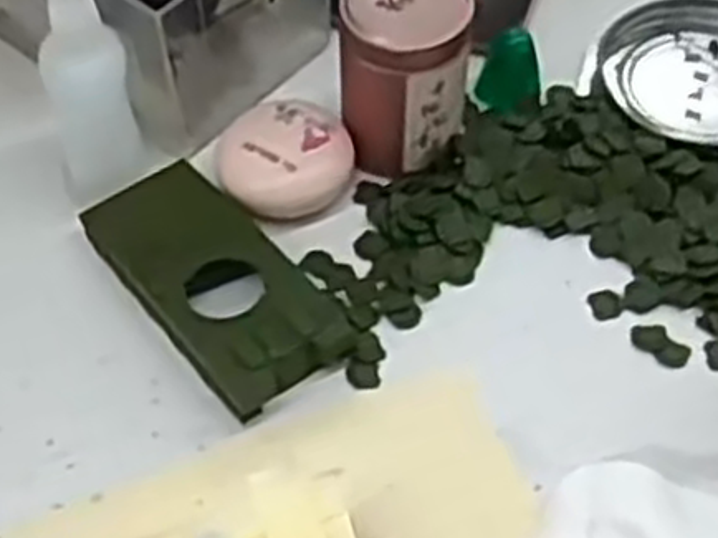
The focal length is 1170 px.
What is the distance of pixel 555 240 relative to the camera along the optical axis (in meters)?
0.421

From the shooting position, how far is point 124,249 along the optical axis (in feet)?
1.332

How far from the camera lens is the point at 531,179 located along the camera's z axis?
16.87 inches

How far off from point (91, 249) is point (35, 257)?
2.1 centimetres

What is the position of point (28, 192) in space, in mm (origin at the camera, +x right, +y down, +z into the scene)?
(-123, -28, 435)

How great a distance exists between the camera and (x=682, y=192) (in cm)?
42.5

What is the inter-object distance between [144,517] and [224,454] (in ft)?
0.104

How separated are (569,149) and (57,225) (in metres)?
0.189

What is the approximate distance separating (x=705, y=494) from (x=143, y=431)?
178 millimetres

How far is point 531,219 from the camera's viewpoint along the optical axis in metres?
0.423

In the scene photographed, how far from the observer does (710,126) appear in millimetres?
456

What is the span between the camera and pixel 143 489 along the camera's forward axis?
1.187 ft

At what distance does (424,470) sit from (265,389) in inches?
2.21

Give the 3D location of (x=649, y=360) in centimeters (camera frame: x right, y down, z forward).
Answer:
(9.6, 3.1, 39.0)

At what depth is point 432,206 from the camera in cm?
42.3

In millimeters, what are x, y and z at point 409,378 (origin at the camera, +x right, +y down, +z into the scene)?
(17, 36, 386)

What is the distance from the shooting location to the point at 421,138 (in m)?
0.424

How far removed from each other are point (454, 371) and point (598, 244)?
0.074m
